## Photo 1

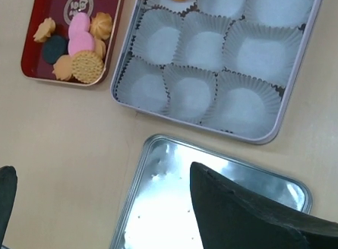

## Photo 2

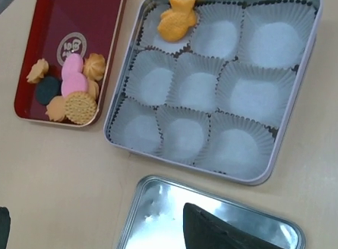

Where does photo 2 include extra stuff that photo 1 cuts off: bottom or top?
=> top
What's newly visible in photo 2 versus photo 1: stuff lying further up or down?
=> up
